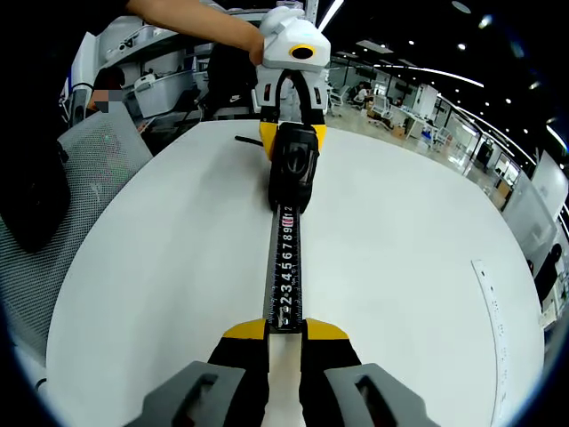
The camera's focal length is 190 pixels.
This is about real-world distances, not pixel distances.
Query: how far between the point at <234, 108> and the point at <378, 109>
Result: About 435.6 cm
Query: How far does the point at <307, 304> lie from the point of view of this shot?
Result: About 13.6 cm
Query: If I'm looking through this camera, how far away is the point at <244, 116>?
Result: About 88.4 cm
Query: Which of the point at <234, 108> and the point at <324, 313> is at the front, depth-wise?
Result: The point at <324, 313>
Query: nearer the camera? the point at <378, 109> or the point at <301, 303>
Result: The point at <301, 303>
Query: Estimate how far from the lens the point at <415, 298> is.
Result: About 14.4 cm
